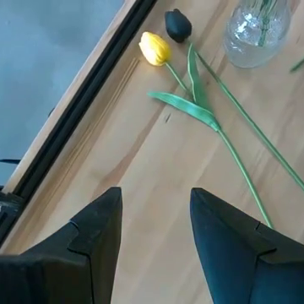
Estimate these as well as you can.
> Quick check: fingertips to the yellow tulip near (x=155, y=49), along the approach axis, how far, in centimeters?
29.7 cm
